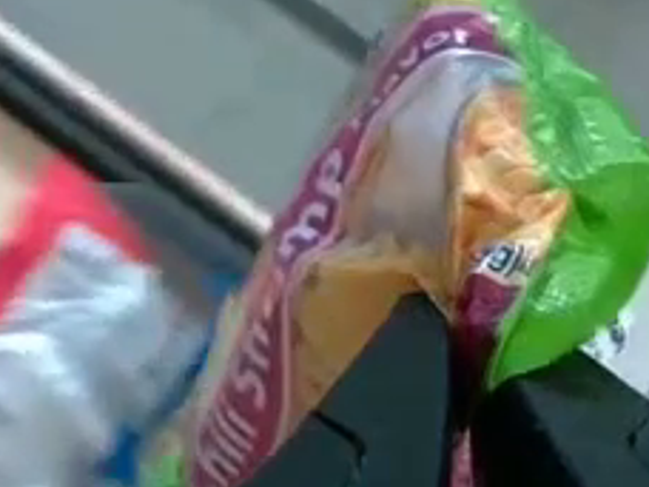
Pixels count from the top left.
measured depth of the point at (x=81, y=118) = 43 cm
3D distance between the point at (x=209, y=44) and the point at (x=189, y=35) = 4 cm
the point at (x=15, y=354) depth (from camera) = 28 cm
